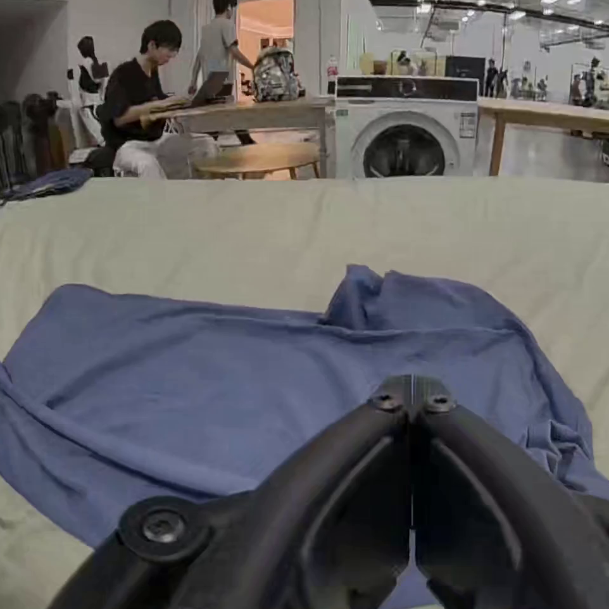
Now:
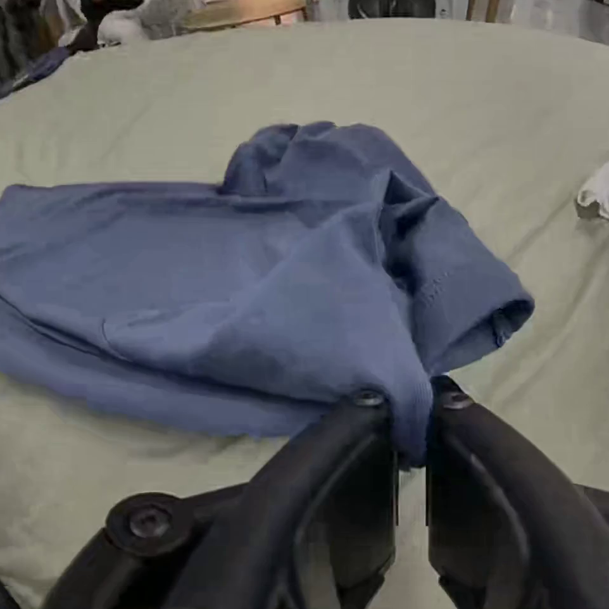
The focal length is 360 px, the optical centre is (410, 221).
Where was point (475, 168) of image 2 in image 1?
[545, 318]
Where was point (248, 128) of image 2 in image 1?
[316, 285]
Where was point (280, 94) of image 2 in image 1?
[338, 252]
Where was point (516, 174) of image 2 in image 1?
[580, 319]
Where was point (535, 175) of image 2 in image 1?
[595, 317]
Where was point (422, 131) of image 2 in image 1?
[488, 289]
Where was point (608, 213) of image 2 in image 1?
out of view
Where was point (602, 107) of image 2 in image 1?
out of view
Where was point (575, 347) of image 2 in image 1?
out of view
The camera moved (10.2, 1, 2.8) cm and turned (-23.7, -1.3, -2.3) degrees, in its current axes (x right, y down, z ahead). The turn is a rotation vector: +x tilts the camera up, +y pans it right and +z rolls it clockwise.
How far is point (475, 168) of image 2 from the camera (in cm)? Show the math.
Match in image 1: (545, 318)
Lens distortion: too large to triangulate
Estimated depth ≈ 39.9 cm
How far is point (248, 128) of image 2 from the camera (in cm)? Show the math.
Match in image 1: (316, 285)
Lens distortion: too large to triangulate
Estimated depth ≈ 44.2 cm
